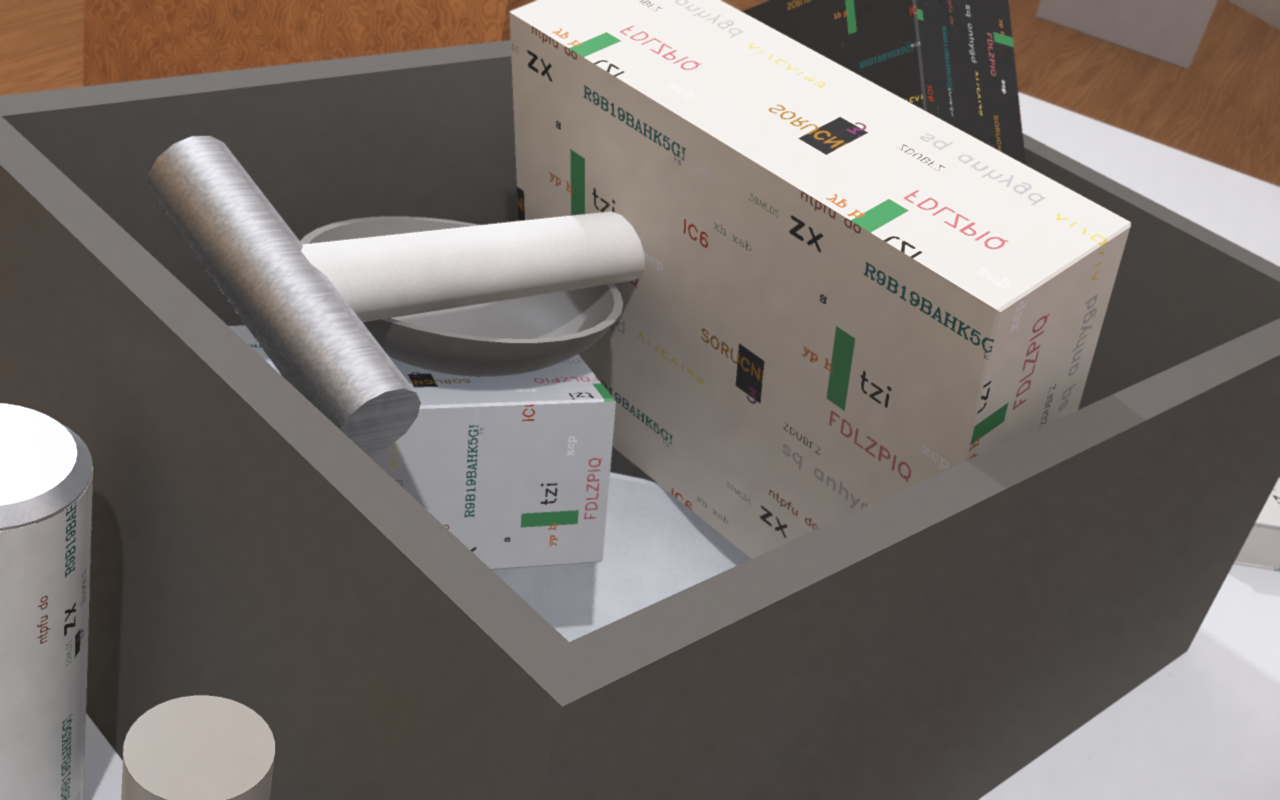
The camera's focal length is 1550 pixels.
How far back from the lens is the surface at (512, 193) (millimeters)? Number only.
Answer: 654
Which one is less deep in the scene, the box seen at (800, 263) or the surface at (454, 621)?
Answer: surface at (454, 621)
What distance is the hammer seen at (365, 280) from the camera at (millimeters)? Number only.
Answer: 451
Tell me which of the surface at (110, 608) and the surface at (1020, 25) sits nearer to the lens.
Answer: surface at (110, 608)
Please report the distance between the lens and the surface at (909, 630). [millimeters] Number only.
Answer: 424
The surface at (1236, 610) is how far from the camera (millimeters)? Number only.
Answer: 699
